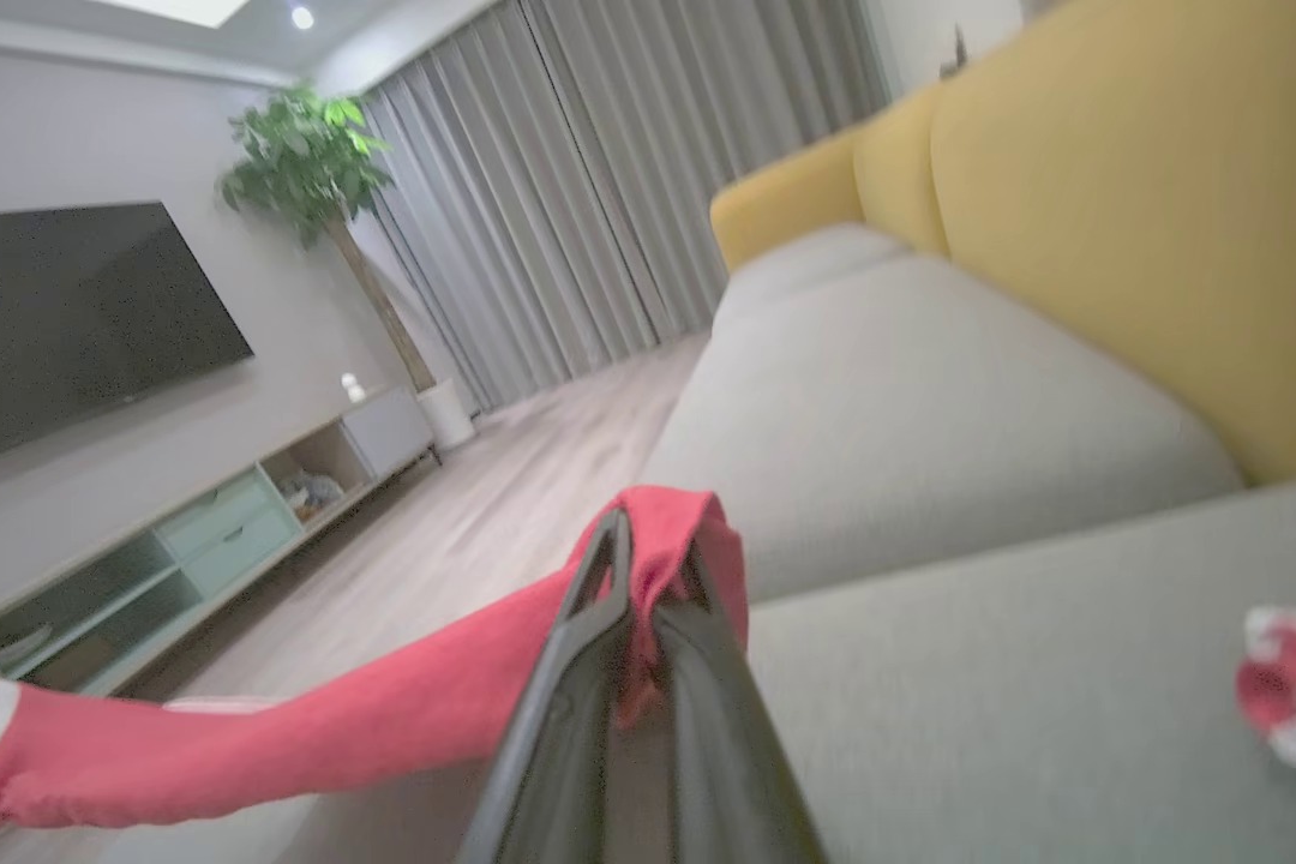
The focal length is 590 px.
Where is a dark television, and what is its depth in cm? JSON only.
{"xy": [46, 313], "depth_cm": 187.2}
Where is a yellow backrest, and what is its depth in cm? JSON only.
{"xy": [1167, 142], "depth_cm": 46.1}
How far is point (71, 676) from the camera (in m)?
1.690
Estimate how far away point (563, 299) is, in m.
3.685
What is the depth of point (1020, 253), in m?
0.859
